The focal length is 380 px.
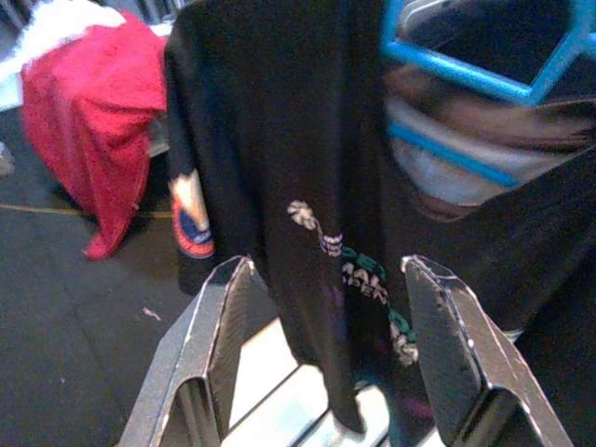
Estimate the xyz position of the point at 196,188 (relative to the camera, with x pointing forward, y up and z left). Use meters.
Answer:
(0.323, 0.029, 0.089)

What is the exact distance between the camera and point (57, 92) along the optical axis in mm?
1232

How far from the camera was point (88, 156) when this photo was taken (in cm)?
116.5

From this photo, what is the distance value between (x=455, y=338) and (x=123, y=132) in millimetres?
1230

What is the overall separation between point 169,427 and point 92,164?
129.6 centimetres

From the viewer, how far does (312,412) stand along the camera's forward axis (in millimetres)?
834

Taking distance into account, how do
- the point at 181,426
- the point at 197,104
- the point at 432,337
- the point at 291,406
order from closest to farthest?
the point at 181,426
the point at 432,337
the point at 197,104
the point at 291,406

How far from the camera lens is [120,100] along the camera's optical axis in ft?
3.783

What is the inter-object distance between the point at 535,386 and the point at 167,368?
6.7cm

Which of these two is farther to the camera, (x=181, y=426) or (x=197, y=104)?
(x=197, y=104)

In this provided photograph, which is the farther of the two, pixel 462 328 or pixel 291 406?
pixel 291 406

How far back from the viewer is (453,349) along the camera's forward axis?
79 mm

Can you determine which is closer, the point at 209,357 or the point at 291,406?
the point at 209,357

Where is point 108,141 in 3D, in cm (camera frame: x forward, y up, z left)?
(112.3, 24.5, 57.5)

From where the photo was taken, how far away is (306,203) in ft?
1.169

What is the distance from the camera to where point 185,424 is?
0.224 ft

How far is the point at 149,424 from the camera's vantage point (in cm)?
6.1

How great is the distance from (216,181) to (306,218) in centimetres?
9.5

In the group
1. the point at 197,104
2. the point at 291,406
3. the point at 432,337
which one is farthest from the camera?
the point at 291,406

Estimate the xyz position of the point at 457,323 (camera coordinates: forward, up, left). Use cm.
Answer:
(8.0, -2.2, -3.4)

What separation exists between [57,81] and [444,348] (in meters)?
1.526

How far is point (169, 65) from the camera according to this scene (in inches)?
10.84

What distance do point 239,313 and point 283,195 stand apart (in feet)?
0.910
